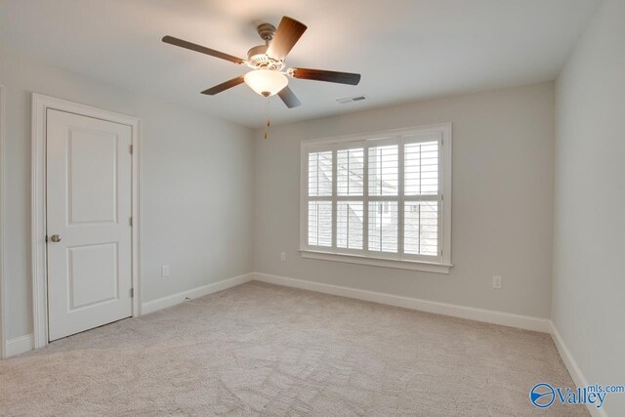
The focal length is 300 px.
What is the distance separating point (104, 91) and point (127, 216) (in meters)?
1.30

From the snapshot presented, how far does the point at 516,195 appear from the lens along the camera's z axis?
3123 millimetres

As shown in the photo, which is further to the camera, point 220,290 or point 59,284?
point 220,290

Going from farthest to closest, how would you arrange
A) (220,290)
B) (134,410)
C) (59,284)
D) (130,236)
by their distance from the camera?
(220,290) → (130,236) → (59,284) → (134,410)

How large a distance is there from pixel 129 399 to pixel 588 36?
3.85 meters

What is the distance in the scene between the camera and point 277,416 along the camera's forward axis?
5.96 feet

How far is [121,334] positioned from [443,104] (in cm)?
416

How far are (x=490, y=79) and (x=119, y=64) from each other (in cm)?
346

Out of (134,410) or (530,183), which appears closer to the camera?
(134,410)

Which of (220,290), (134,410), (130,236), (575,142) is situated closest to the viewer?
(134,410)

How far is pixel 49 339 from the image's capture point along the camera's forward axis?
271cm

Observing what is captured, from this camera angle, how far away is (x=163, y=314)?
345cm

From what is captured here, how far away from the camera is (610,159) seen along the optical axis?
5.57 ft

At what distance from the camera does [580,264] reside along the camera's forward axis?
7.07 ft

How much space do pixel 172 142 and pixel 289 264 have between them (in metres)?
2.35

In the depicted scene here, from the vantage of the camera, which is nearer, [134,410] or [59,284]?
[134,410]

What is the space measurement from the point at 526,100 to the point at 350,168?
2033mm

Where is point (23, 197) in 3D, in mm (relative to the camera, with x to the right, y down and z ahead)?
(-2452, -91, 2572)

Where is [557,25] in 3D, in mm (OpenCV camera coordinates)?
(1654, -1235, 2047)

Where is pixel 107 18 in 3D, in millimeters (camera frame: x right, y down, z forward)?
(-1360, -1266, 2012)

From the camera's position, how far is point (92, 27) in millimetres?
2125

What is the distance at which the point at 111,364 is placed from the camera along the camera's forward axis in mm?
2365

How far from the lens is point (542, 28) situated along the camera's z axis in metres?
2.08
